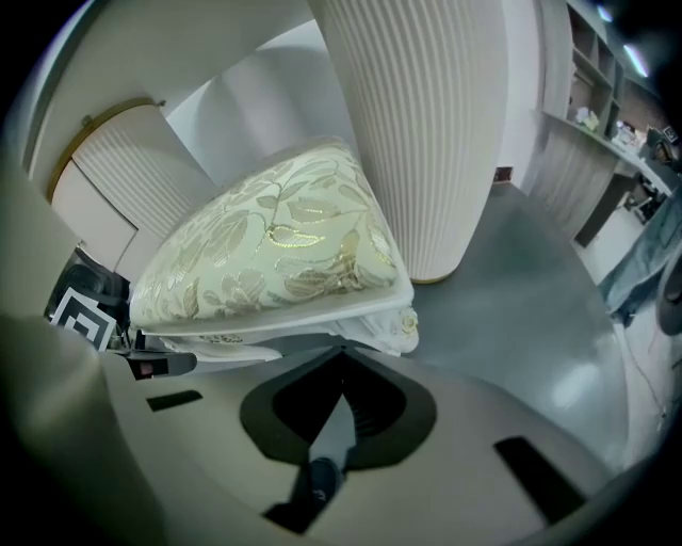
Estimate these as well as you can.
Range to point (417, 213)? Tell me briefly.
I'd estimate 28.9 centimeters.
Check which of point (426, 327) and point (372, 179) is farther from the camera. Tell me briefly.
Point (426, 327) is farther.
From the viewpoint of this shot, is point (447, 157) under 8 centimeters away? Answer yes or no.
no
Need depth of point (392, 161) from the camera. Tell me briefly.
The depth is 22.8 centimeters.
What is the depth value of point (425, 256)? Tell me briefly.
Somewhere near 37.4 centimeters.
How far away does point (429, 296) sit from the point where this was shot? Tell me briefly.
About 44.1 centimeters.
